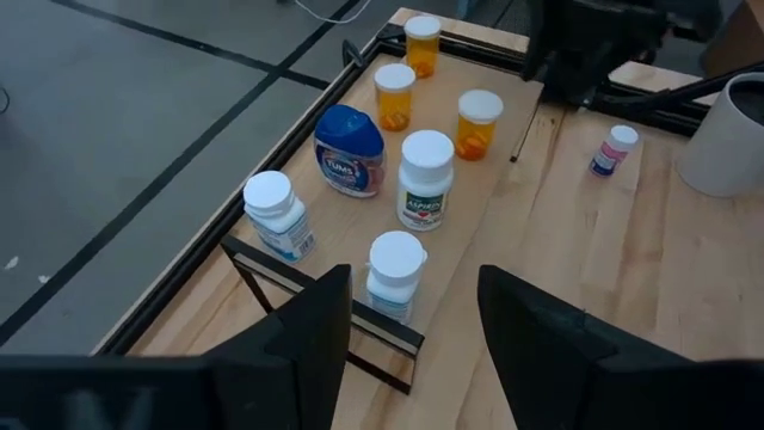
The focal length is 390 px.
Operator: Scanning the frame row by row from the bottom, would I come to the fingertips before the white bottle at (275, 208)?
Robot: yes
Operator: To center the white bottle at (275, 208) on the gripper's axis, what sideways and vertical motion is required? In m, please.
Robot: 0.098m left, 0.042m down
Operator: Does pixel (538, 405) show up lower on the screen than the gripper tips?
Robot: yes
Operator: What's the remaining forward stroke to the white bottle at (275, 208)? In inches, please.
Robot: 7.7in
